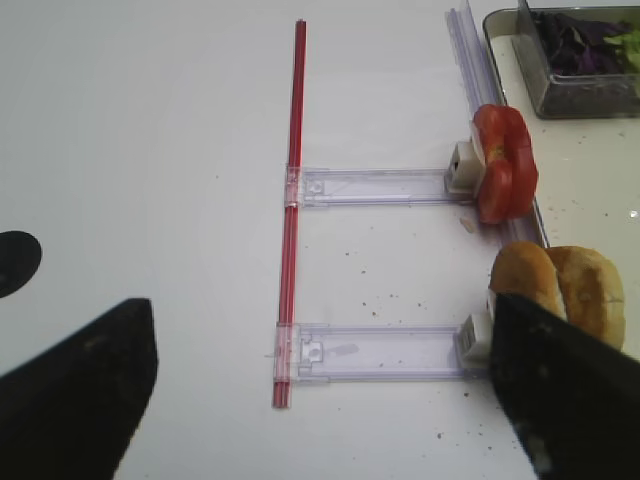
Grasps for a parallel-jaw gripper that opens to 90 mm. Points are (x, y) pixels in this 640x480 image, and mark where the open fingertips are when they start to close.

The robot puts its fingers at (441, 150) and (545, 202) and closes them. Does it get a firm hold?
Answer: Yes

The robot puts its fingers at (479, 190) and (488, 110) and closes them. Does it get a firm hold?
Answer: No

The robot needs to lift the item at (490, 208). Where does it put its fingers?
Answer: [[429, 170], [544, 167]]

